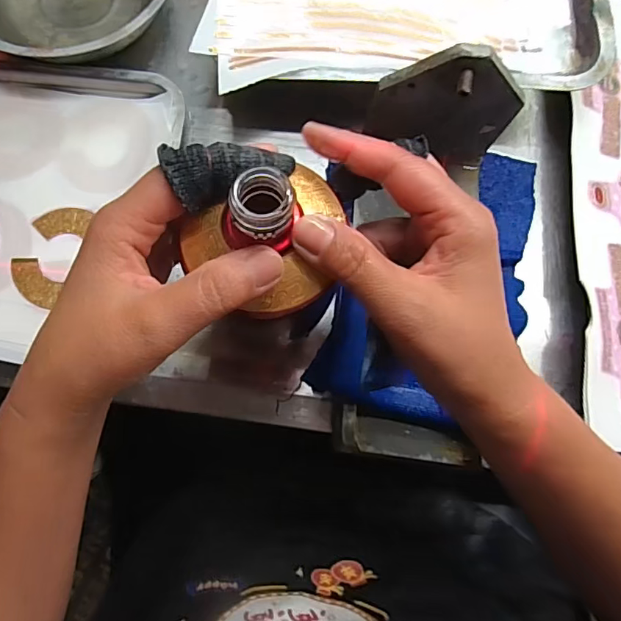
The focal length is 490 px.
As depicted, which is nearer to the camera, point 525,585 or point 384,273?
point 384,273

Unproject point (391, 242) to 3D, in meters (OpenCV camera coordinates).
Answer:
(0.038, -0.034, 0.243)

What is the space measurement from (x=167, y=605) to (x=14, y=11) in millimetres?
494

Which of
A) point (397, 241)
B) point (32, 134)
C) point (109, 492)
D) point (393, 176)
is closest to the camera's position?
point (393, 176)

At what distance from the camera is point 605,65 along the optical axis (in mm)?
375

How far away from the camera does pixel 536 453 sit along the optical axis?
232 millimetres

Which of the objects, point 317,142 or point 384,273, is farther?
point 317,142

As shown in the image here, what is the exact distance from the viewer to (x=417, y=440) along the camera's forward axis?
1.179 feet

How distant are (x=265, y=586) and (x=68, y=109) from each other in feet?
1.312

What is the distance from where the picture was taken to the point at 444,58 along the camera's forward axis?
0.301 metres

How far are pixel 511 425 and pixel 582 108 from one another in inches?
12.60

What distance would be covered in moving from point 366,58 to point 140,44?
0.212 metres

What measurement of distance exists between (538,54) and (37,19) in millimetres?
436

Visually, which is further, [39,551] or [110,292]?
[39,551]

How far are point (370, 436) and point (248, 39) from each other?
1.040ft

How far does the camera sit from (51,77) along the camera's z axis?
1.292 ft

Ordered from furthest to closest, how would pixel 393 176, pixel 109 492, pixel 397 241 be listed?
pixel 109 492 > pixel 397 241 > pixel 393 176

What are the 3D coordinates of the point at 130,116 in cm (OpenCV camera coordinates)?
(-15.9, -17.1, 39.7)

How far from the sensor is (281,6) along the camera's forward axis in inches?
14.99

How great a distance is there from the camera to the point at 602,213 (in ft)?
1.331

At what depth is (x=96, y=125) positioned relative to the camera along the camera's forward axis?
1.295 ft

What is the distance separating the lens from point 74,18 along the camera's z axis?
40.9 centimetres

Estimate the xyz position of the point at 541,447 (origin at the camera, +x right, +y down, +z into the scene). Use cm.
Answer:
(9.8, 5.8, 23.1)
